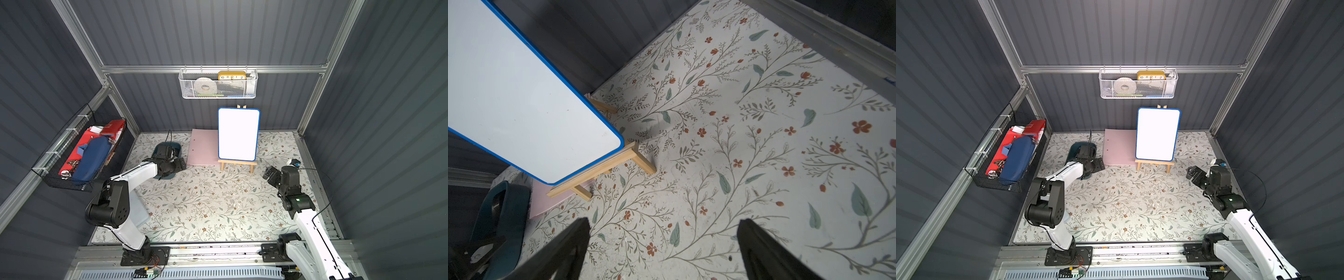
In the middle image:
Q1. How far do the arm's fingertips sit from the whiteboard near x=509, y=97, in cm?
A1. That's about 25.2 centimetres.

